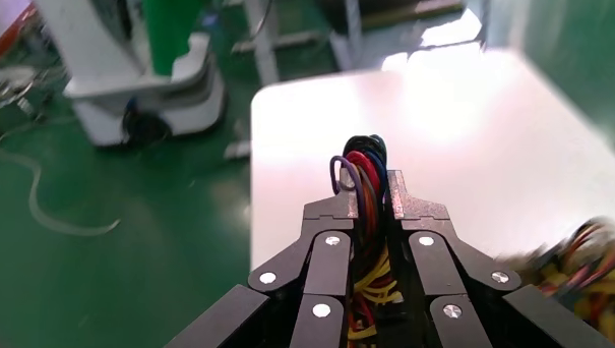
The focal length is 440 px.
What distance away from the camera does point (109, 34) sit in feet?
5.538

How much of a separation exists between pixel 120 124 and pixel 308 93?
4.369ft

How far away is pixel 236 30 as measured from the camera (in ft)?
9.574

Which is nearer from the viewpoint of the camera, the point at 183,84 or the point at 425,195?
the point at 425,195

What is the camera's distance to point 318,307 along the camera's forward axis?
0.089 m

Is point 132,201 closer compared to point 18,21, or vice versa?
point 132,201

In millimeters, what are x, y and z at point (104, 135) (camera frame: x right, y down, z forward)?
(-913, -172, 2073)

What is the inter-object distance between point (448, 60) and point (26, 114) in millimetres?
2479

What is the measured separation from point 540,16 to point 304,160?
2258 millimetres

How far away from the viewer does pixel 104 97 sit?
1.903 metres

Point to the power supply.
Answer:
(367, 266)

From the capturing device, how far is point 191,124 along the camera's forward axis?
2.006m

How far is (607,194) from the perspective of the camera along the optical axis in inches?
23.71

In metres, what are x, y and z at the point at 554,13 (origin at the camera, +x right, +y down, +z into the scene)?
(1.403, -0.911, 2.408)

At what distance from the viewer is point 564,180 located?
25.15 inches

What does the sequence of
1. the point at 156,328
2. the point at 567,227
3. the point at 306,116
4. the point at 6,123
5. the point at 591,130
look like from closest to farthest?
the point at 567,227, the point at 591,130, the point at 306,116, the point at 156,328, the point at 6,123

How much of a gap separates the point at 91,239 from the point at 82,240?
1.44 inches

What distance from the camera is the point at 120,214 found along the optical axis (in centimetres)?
180.2
